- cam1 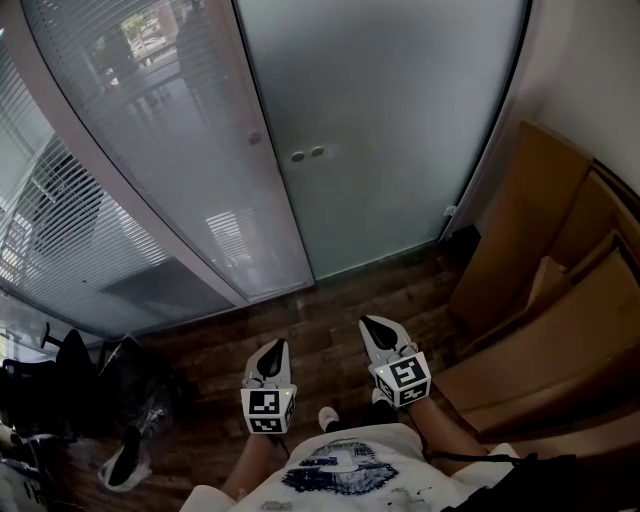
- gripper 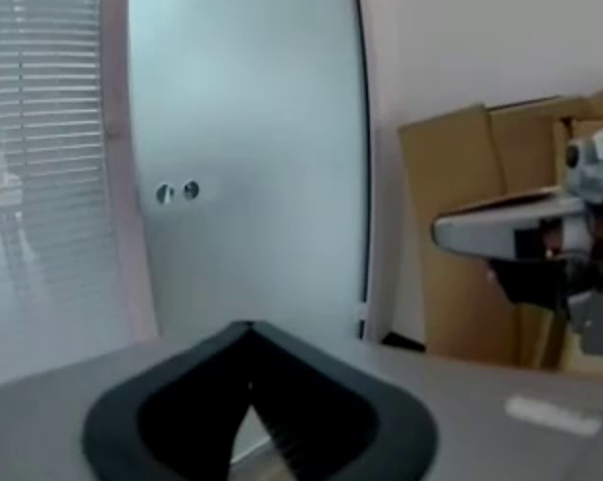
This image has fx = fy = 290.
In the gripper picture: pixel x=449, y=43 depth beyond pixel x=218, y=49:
0.35 m
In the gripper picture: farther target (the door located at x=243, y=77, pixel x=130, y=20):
the door located at x=243, y=77
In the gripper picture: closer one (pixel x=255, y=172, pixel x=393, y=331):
pixel x=255, y=172
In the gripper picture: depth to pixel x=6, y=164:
0.30 m
